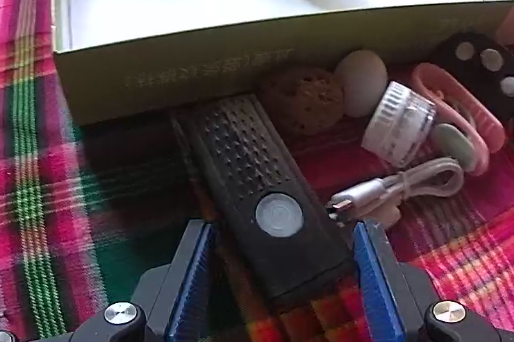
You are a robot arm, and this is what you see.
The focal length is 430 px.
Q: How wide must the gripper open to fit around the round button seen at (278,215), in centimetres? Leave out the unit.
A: 1.4
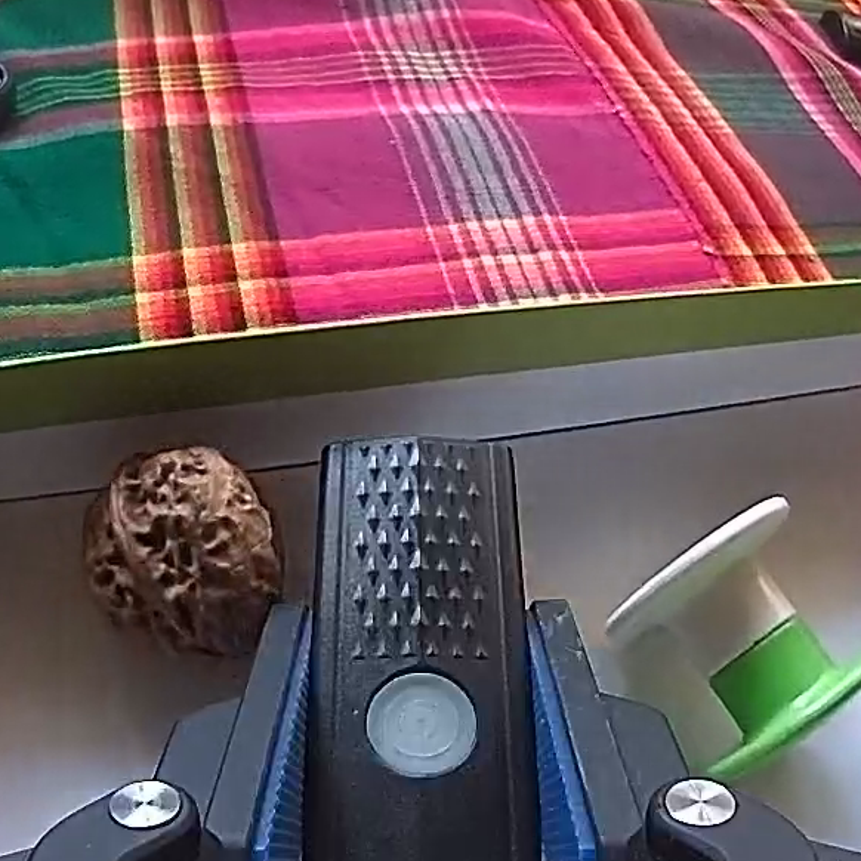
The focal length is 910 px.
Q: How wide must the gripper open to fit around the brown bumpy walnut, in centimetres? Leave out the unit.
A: 2.8
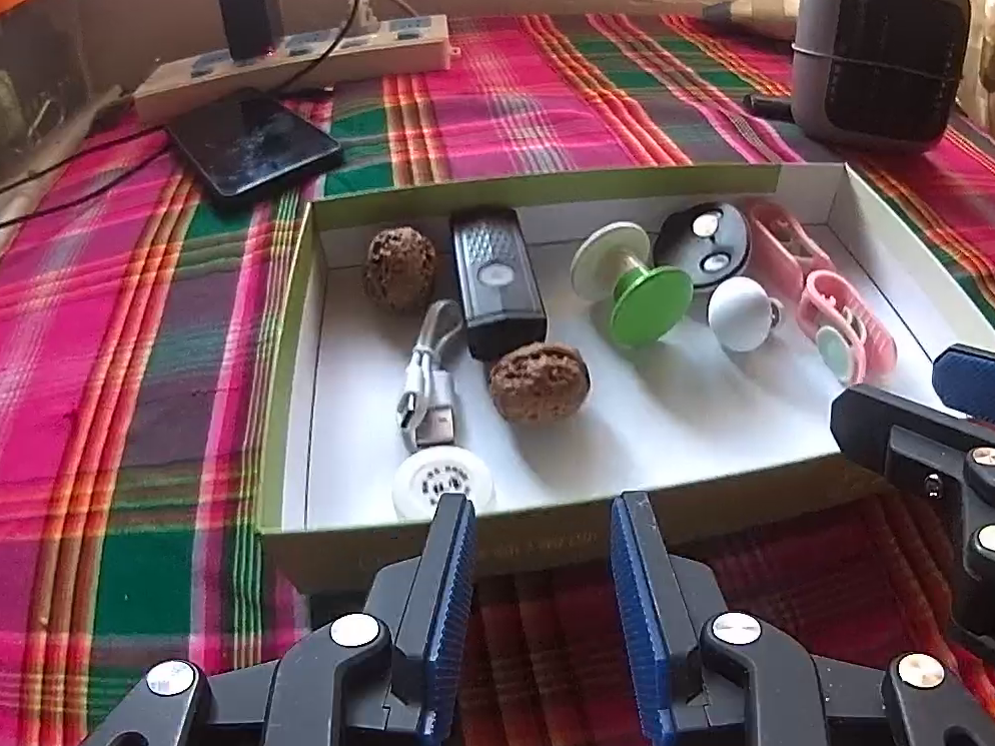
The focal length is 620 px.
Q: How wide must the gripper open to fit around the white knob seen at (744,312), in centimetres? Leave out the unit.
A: 2.4
